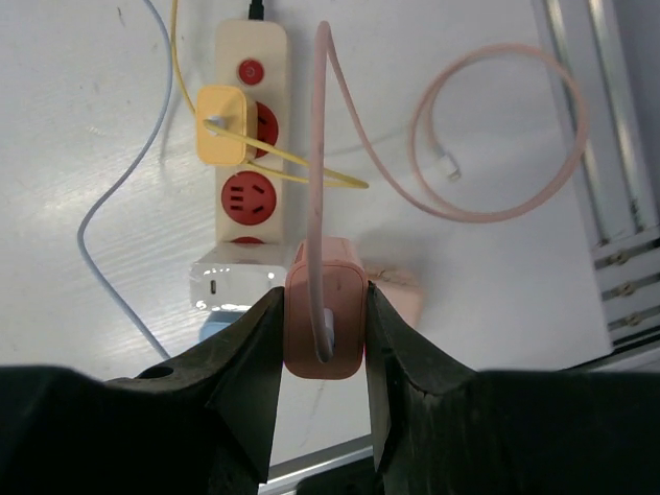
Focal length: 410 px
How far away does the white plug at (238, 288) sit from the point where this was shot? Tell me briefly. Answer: About 23.3 cm.
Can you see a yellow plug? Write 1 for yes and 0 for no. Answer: 1
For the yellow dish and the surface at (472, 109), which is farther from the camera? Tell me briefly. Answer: This image doesn't seem to have a yellow dish in it.
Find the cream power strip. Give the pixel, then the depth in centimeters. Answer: (249, 44), 25.6 cm
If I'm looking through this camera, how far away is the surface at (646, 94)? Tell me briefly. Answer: Somewhere near 30.9 cm.
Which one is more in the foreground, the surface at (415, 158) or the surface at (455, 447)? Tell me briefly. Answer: It looks like the surface at (455, 447) is nearer.
